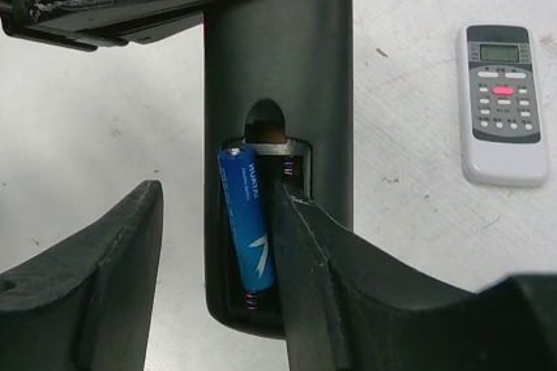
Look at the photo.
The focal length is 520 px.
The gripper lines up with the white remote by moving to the right.
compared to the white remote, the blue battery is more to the left in this shot.
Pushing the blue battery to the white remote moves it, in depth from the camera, farther
